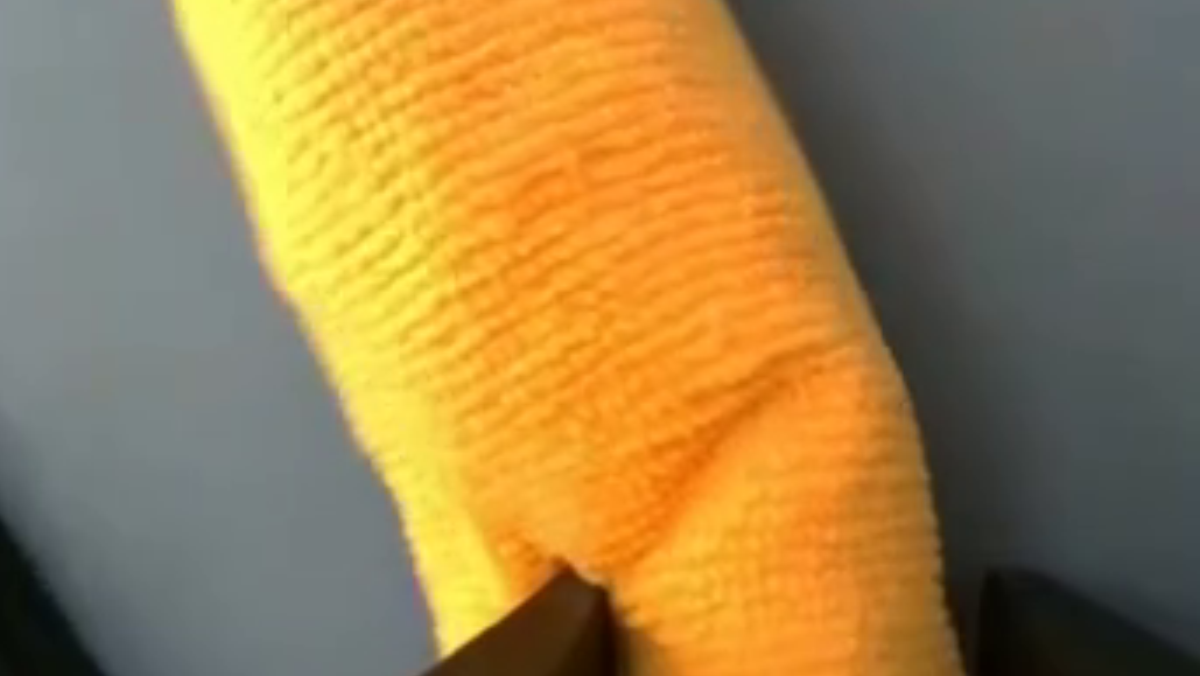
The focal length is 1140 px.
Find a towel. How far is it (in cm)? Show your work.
Pixel: (606, 453)
Opposite edges: (407, 528), (884, 344)
Size in the image = √((884 - 407)² + (528 - 344)²) = 511 px
Real size ≈ 4.4 cm
Distance = focal length × real size / size in the image = 1140 × 4.4 / 511 = 9.8 cm
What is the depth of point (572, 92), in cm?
9.0
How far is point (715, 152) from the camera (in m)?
0.09
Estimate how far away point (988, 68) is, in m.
0.09
